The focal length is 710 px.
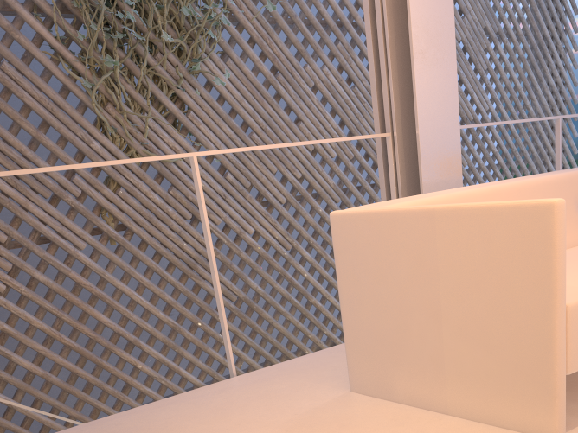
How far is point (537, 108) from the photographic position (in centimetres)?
524

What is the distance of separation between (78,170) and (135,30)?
0.67m

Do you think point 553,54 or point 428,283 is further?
point 553,54

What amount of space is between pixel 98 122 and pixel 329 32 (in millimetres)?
1406

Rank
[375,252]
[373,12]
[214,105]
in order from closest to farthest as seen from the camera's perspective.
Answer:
[375,252], [373,12], [214,105]

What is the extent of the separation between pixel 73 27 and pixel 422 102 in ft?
5.39

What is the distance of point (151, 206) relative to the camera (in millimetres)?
3184

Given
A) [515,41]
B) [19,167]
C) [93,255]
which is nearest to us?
[19,167]

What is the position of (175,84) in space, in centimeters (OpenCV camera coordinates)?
(-46, -50, 330)

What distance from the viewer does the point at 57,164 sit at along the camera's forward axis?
14.5 ft

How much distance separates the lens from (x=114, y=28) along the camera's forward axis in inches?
125

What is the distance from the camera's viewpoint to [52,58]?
304cm

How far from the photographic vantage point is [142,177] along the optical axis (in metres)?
3.17

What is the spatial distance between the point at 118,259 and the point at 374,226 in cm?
196

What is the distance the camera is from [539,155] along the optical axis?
5.55m

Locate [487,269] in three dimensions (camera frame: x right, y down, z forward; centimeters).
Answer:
(30, 8, 110)

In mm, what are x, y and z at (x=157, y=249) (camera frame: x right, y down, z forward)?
(-557, 148, 3188)

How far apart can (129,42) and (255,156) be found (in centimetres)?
72

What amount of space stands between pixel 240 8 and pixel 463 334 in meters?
2.68

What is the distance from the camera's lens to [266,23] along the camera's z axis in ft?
12.0

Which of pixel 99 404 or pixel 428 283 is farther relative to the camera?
pixel 99 404

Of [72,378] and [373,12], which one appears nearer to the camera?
[373,12]

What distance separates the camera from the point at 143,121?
3217 mm
